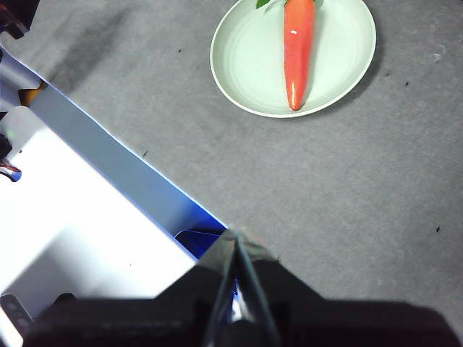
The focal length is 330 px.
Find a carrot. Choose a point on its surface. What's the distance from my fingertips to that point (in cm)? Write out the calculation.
Where the fingertips would meet: pixel (237, 235), depth ≈ 13.4 cm
Carrot: pixel (298, 49), depth ≈ 38.1 cm
Forward = object depth - fingertip depth = 38.1 - 13.4 = 24.7 cm
Right of the fingertips ≈ 7.1 cm
Down from the fingertips ≈ -16.9 cm
Straight-line distance = √(forward² + right² + down²) = √(24.7² + 7.1² + (-16.9)²) = 30.8 cm
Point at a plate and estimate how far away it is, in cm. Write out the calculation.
Pixel: (246, 50)
Edge pixels: (210, 58), (372, 58)
Size in the image = 372 - 210 = 162 px
Actual size ≈ 19.3 cm
Distance = focal length × actual size / size in the image = 330 × 19.3 / 162 = 39.3 cm
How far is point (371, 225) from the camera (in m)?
0.338
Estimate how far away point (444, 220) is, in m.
0.323
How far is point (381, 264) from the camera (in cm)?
32.6
